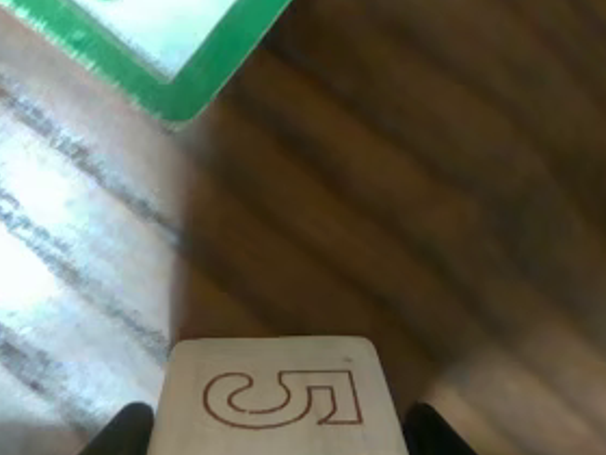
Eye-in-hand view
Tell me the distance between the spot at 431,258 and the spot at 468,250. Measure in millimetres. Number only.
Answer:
5
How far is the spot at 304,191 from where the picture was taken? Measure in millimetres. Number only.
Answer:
98
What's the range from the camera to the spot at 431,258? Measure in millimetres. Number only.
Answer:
103
